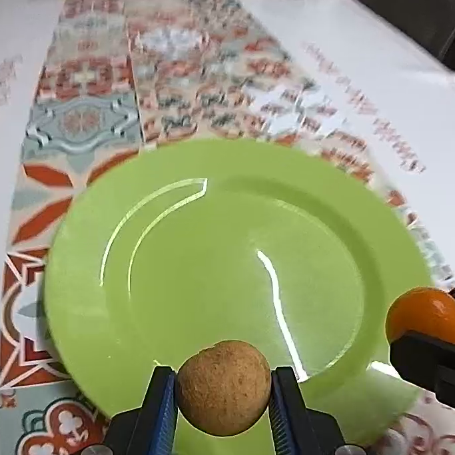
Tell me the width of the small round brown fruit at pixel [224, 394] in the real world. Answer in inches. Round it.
~1 in
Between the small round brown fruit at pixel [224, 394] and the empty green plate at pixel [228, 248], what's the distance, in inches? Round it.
~6 in
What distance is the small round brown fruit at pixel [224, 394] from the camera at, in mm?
~105 mm
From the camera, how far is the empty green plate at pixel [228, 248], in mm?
~240 mm
